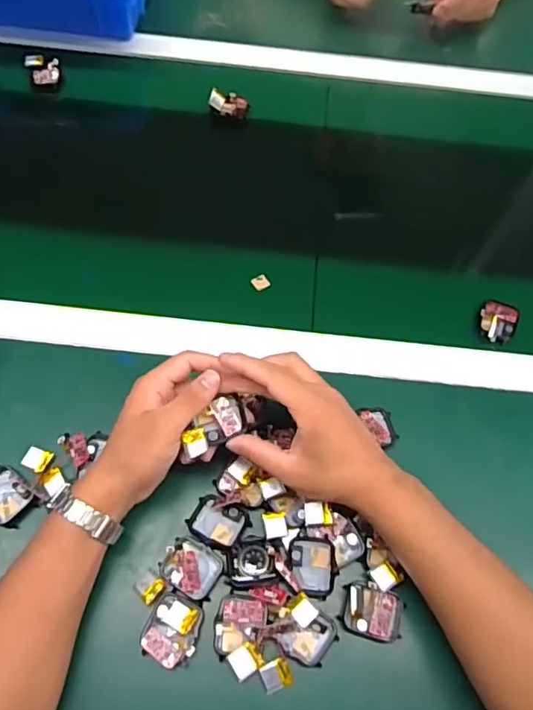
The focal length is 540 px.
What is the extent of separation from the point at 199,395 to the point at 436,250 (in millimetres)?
916

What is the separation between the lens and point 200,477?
0.450m

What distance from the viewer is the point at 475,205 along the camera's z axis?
1.100 metres

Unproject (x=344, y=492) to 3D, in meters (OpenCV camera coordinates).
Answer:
(0.057, 0.100, 0.387)

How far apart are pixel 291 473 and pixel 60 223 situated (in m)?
1.158

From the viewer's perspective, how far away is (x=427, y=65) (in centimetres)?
76.8

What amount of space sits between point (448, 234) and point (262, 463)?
2.972 feet

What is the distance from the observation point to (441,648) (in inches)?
15.63

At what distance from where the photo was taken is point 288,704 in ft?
1.256

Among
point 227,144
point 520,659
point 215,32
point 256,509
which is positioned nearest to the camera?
point 520,659

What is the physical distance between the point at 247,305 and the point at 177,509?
222 millimetres

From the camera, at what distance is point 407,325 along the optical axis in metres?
1.262

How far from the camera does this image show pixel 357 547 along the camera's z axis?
0.431 metres

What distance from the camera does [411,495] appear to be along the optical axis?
1.266 feet

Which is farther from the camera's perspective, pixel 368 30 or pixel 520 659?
pixel 368 30

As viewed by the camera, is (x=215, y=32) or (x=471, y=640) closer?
(x=471, y=640)

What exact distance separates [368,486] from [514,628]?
12.7cm

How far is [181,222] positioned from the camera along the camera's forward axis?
1.347 meters

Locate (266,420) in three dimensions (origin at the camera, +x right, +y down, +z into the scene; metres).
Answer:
(0.000, 0.058, 0.476)

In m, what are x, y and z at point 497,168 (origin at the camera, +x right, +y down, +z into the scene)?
(0.442, -0.357, 1.048)

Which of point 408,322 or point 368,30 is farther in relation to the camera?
point 408,322

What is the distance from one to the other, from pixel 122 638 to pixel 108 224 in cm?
112.4

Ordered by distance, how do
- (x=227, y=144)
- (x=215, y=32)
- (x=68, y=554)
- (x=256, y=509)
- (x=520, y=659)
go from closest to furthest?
(x=520, y=659)
(x=68, y=554)
(x=256, y=509)
(x=215, y=32)
(x=227, y=144)
